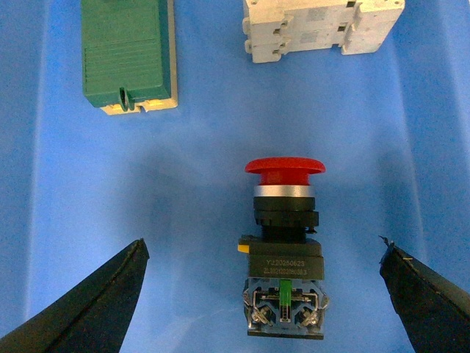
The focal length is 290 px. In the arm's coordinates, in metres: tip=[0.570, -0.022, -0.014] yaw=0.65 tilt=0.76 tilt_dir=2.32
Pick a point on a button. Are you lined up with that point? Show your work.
Button: pixel (282, 257)
Going straight down, the gripper lands at: (259, 244)
Gap right in the picture ≈ 0.009 m
Gap up in the picture ≈ -0.006 m
Picture right, in the arm's axes = (cos(yaw), sin(yaw)) = (cos(0.65), sin(0.65)) = (0.796, 0.605)
Picture up, in the arm's axes = (-sin(yaw), cos(yaw)) = (-0.605, 0.796)
Move = gap right × picture right + gap up × picture up = 0.009 × (0.796, 0.605) + (-0.006) × (-0.605, 0.796) = (0.011, 0.001) m
Goal = tip + move = (0.570, -0.022) + (0.011, 0.001) = (0.581, -0.021) m
Length of the move = √(0.011² + 0.001²) = 0.011 m
Lined up (within 0.02 m)? 0.011 < 0.02, so yes
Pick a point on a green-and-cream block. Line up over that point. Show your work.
Green-and-cream block: pixel (128, 54)
Going straight down, the gripper lands at: (259, 244)
Gap right in the picture ≈ -0.069 m
Gap up in the picture ≈ 0.095 m
Picture right, in the arm's axes = (cos(yaw), sin(yaw)) = (cos(0.65), sin(0.65)) = (0.796, 0.605)
Picture up, in the arm's axes = (-sin(yaw), cos(yaw)) = (-0.605, 0.796)
Move = gap right × picture right + gap up × picture up = -0.069 × (0.796, 0.605) + 0.095 × (-0.605, 0.796) = (-0.112, 0.034) m
Goal = tip + move = (0.570, -0.022) + (-0.112, 0.034) = (0.458, 0.012) m
Length of the move = √((-0.112)² + 0.034²) = 0.117 m
Already lined up (within 0.02 m)? 0.117 ≥ 0.02, so no
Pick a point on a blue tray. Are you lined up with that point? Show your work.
Blue tray: pixel (59, 184)
Going straight down, the gripper lands at: (259, 244)
Gap right in the picture ≈ -0.119 m
Gap up in the picture ≈ 0.033 m
Picture right, in the arm's axes = (cos(yaw), sin(yaw)) = (cos(0.65), sin(0.65)) = (0.796, 0.605)
Picture up, in the arm's axes = (-sin(yaw), cos(yaw)) = (-0.605, 0.796)
Move = gap right × picture right + gap up × picture up = -0.119 × (0.796, 0.605) + 0.033 × (-0.605, 0.796) = (-0.115, -0.046) m
Goal = tip + move = (0.570, -0.022) + (-0.115, -0.046) = (0.455, -0.068) m
Length of the move = √((-0.115)² + (-0.046)²) = 0.124 m
Lined up (within 0.02 m)? 0.124 ≥ 0.02, so no
